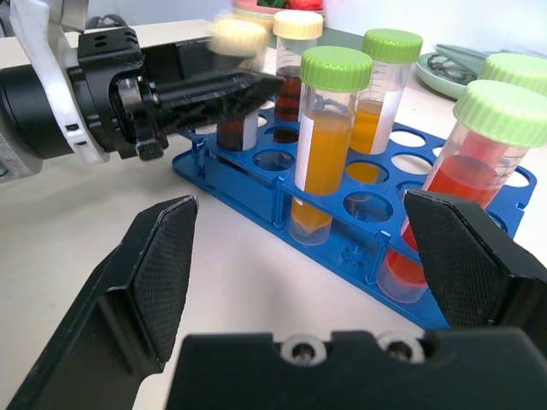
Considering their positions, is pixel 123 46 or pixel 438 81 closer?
pixel 123 46

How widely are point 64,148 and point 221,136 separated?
9.2 cm

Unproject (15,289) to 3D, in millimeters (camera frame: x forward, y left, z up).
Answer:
(184, 141, -47)

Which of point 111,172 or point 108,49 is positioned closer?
point 108,49

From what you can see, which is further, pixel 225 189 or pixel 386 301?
pixel 225 189

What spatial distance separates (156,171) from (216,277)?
122mm

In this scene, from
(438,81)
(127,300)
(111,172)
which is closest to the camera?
(127,300)

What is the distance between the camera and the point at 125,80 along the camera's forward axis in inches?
6.13

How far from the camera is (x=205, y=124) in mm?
169

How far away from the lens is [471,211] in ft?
0.258

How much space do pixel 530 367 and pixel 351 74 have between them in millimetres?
130

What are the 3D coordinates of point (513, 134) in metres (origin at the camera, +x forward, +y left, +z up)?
(0.114, -0.081, 0.024)

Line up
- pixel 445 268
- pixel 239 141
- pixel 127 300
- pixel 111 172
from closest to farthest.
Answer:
pixel 127 300, pixel 445 268, pixel 239 141, pixel 111 172

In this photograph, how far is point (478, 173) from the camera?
0.424ft

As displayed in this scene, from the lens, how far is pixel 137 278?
6.3cm

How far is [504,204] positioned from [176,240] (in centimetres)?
19.2

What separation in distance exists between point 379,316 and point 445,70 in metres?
0.410

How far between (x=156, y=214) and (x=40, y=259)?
0.545 ft

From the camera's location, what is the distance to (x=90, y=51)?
6.16 inches

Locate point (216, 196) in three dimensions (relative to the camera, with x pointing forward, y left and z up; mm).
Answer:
(255, 41, 6)

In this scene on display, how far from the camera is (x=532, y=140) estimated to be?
11.3 centimetres

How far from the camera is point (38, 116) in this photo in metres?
0.154

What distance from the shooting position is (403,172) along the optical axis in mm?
217
